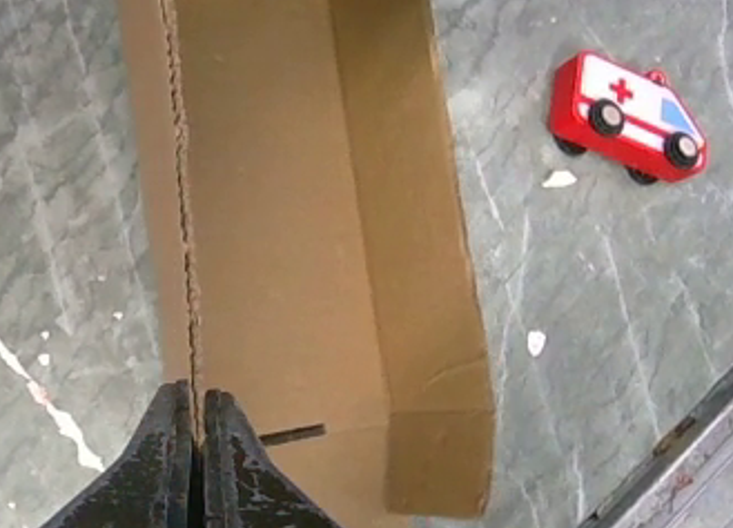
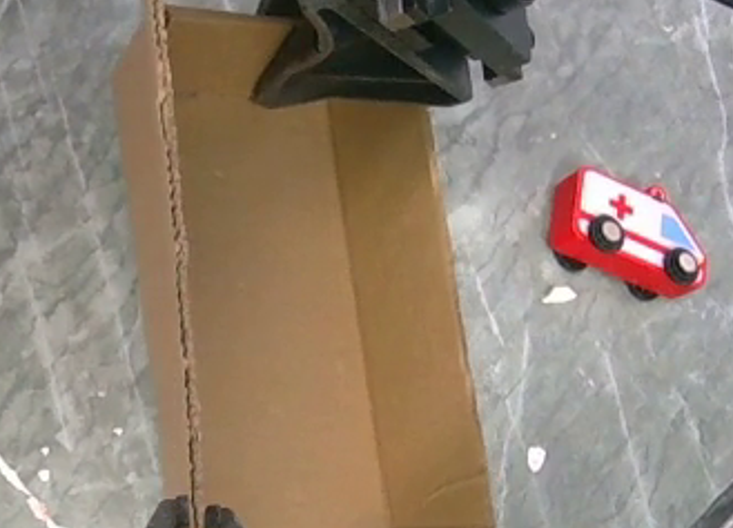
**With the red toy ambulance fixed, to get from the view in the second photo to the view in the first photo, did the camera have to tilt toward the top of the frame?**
No.

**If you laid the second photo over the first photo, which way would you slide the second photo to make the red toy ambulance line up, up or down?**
Up.

